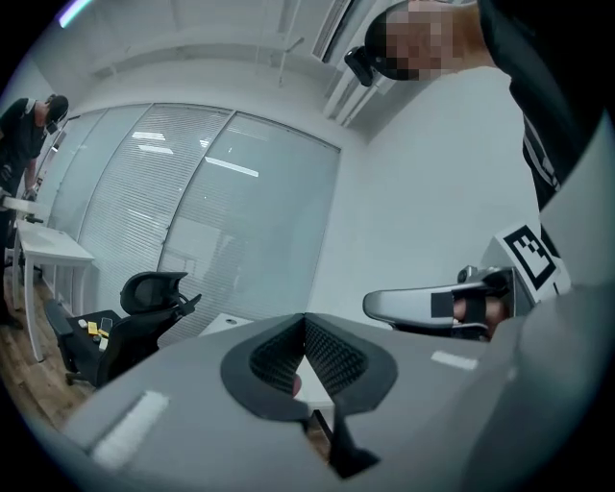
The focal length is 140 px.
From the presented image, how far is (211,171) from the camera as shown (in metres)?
0.880

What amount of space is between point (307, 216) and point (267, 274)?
494mm

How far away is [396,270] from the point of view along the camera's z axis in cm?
70.9

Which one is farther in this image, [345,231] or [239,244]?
[345,231]

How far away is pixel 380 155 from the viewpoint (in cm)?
110.9

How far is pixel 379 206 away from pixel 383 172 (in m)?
0.309

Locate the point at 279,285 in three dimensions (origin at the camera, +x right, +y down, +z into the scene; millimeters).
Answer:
(-179, 280, 934)

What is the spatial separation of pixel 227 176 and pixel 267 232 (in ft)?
1.669

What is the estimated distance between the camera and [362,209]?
115.3cm

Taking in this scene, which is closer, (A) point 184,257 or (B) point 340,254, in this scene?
(A) point 184,257

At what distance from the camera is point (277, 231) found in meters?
0.975

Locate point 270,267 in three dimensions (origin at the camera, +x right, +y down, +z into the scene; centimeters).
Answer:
(-23.4, 15.7, 93.3)

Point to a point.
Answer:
[305, 318]

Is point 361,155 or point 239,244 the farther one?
point 361,155

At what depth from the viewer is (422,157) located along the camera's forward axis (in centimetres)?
69.2

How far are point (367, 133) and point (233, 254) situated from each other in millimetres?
1895

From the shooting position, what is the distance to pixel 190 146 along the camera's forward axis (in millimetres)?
838

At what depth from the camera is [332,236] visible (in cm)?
107.8
